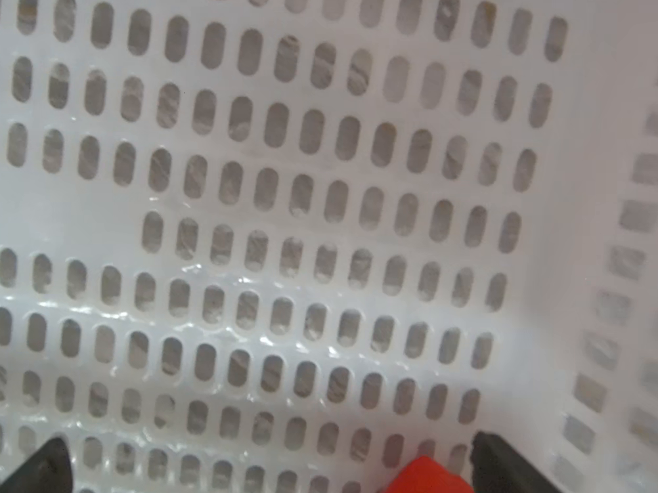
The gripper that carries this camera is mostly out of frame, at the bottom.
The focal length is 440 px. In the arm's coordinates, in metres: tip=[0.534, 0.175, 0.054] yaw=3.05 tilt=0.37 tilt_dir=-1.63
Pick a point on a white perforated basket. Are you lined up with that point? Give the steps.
White perforated basket: pixel (299, 150)
Where the gripper would land: (281, 378)
Error right in the image: about 0.004 m
Error up in the image: about 0.064 m
Image right, in the arm's axes = (cos(yaw), sin(yaw)) = (cos(3.05), sin(3.05)) = (-0.996, 0.091)
Image up, in the arm's axes = (-sin(yaw), cos(yaw)) = (-0.091, -0.996)
Move = error right * image right + error up * image up = 0.004 * (-0.996, 0.091) + 0.064 * (-0.091, -0.996) = (-0.010, -0.063) m
New position = tip + move = (0.534, 0.175) + (-0.010, -0.063) = (0.524, 0.112) m
Distance to move = sqrt((-0.010)^2 + (-0.063)^2) = 0.064 m
Lined up (within 0.02 m)? 0.064 >= 0.02, so no
